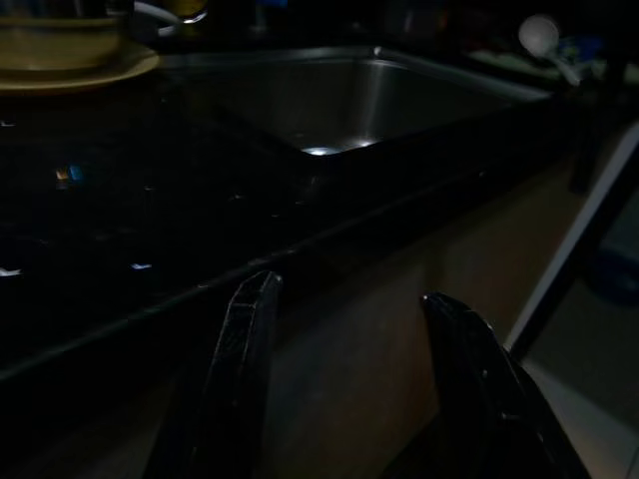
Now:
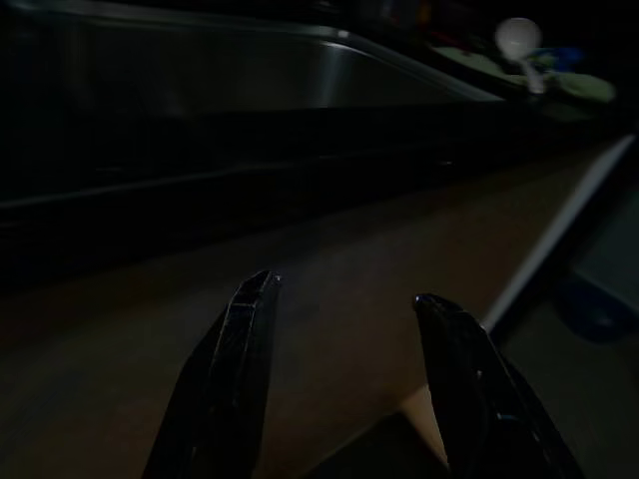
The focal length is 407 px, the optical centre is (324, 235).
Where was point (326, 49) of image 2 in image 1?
[369, 67]
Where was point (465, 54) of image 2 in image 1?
[496, 56]
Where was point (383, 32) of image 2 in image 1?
[416, 45]
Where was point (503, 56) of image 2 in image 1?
[530, 53]
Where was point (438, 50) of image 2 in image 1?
[472, 55]
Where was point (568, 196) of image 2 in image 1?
[604, 171]
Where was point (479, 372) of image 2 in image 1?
on the gripper
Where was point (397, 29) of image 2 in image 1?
[423, 39]
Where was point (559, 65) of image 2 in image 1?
[584, 54]
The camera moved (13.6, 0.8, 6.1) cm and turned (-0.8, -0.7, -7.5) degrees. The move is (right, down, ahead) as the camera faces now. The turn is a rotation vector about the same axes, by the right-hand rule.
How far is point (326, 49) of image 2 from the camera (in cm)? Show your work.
Match in image 1: (369, 67)
Lens distortion: small
Corrected for the turn = (369, 67) rotated by (0.8, 0.7, 7.5) degrees = (396, 68)
Disparity in x = 396 − 326 = 70 px
Pixels from centre = 396 − 324 = 72 px
Depth = (focal length × move right − pixels from centre × move ahead) ÷ disparity = (407 × 13.6 − 72 × 6.1) ÷ 70 = (5535.2 − 439.2) ÷ 70 = 5096 ÷ 70 = 72.8 cm
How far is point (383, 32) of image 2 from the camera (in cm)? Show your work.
Match in image 1: (416, 45)
Lens distortion: small
Corrected for the turn = (416, 45) rotated by (0.8, 0.7, 7.5) degrees = (446, 52)
Disparity in x = 446 − 383 = 63 px
Pixels from centre = 446 − 324 = 122 px
Depth = (focal length × move right − pixels from centre × move ahead) ÷ disparity = (407 × 13.6 − 122 × 6.1) ÷ 63 = (5535.2 − 744.2) ÷ 63 = 4791 ÷ 63 = 76.0 cm
